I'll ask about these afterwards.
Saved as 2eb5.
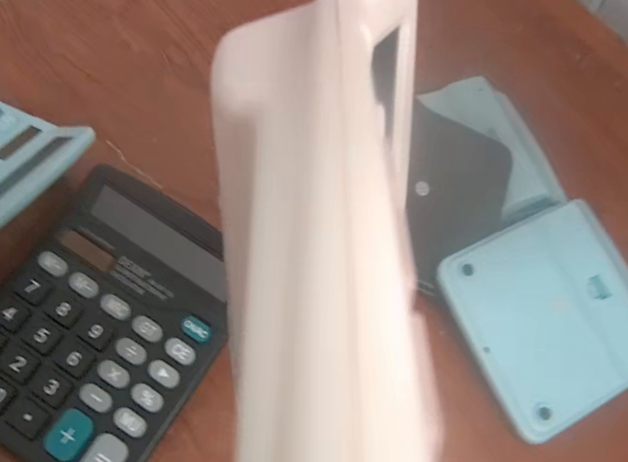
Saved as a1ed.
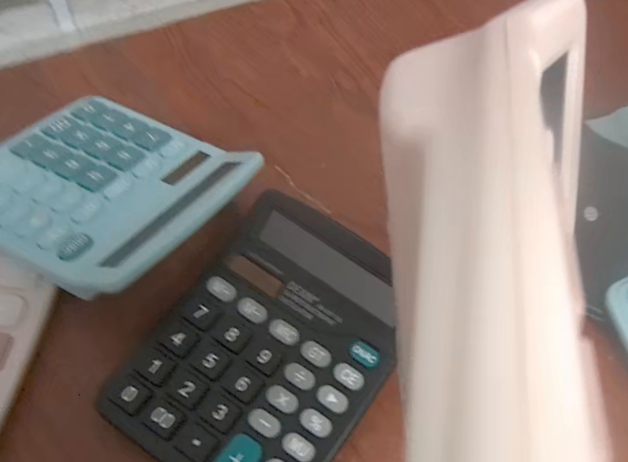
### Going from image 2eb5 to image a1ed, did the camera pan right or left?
Left

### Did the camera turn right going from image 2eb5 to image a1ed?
No

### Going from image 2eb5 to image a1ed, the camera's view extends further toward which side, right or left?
Left

